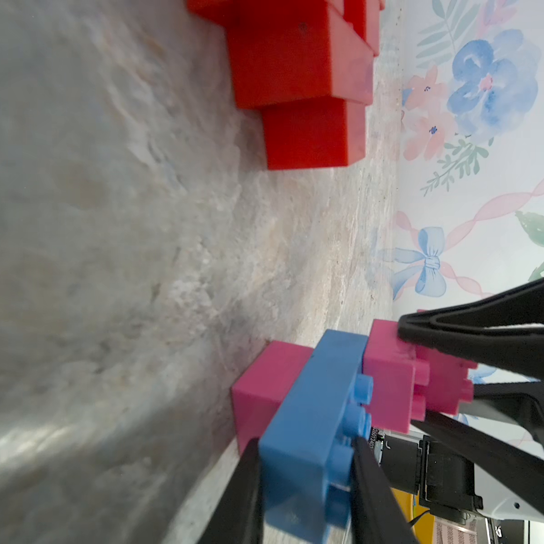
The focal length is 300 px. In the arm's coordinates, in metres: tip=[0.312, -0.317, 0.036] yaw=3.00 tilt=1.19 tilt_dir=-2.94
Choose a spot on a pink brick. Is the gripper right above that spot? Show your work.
Pink brick: at (264, 391)
Going straight down, the gripper lands at: (247, 431)
Error right in the image: about 0.001 m
Error up in the image: about 0.014 m
Image right, in the arm's axes = (cos(yaw), sin(yaw)) = (cos(3.00), sin(3.00)) = (-0.990, 0.141)
Image up, in the arm's axes = (-sin(yaw), cos(yaw)) = (-0.141, -0.990)
Move = error right * image right + error up * image up = 0.001 * (-0.990, 0.141) + 0.014 * (-0.141, -0.990) = (-0.003, -0.014) m
Target = tip + move = (0.312, -0.317) + (-0.003, -0.014) = (0.309, -0.331) m
Distance to move = sqrt((-0.003)^2 + (-0.014)^2) = 0.014 m
Lined up (within 0.02 m)? 0.014 < 0.02, so yes
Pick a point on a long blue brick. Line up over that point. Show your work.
Long blue brick: at (315, 423)
Going straight down, the gripper lands at: (247, 431)
Error right in the image: about -0.007 m, ignoring height (the point only appears right of the landing spot because of the viewpoint)
Error up in the image: about 0.013 m
Image right, in the arm's axes = (cos(yaw), sin(yaw)) = (cos(3.00), sin(3.00)) = (-0.990, 0.141)
Image up, in the arm's axes = (-sin(yaw), cos(yaw)) = (-0.141, -0.990)
Move = error right * image right + error up * image up = -0.007 * (-0.990, 0.141) + 0.013 * (-0.141, -0.990) = (0.005, -0.014) m
Target = tip + move = (0.312, -0.317) + (0.005, -0.014) = (0.317, -0.331) m
Distance to move = sqrt(0.005^2 + (-0.014)^2) = 0.015 m
Lined up to begin with (within 0.02 m)? 0.015 < 0.02, so yes
